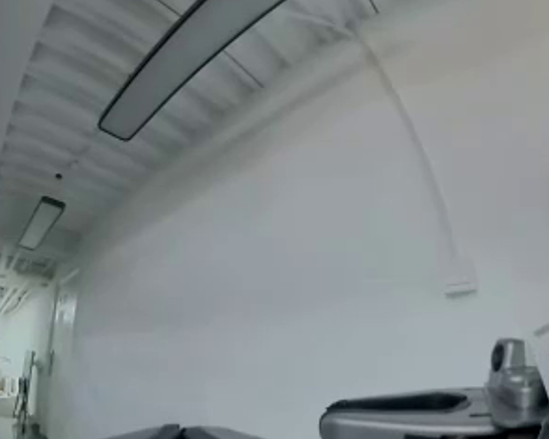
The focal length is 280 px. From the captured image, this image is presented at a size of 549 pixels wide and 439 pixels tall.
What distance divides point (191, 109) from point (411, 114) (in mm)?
1231

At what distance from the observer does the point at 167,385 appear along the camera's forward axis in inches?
47.89

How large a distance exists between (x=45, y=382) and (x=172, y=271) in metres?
2.94

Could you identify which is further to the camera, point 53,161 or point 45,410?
point 45,410

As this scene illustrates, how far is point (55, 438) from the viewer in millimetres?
1751

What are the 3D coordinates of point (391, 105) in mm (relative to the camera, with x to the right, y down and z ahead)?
(468, -452, 1160)

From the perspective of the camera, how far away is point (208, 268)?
1.39 m

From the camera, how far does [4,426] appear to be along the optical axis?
1887mm

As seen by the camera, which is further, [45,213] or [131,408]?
[45,213]

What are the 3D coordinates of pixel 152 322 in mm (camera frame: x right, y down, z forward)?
(-714, 605, 1490)

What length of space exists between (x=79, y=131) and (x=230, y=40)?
51.36 inches

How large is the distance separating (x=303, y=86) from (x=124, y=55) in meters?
0.93

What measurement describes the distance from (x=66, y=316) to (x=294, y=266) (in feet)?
9.43

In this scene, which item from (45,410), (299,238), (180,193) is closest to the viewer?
(299,238)

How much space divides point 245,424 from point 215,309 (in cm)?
53.9

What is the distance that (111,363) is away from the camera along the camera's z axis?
5.244ft

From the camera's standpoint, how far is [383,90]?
120.5 centimetres

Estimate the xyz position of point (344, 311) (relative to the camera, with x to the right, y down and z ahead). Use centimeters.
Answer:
(24.5, 29.6, 94.6)

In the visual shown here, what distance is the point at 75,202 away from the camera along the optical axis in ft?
7.70

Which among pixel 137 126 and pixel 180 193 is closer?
pixel 137 126

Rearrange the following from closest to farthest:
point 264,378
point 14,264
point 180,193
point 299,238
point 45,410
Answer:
1. point 264,378
2. point 299,238
3. point 180,193
4. point 45,410
5. point 14,264

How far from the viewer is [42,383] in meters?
2.43

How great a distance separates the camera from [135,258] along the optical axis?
73.72 inches
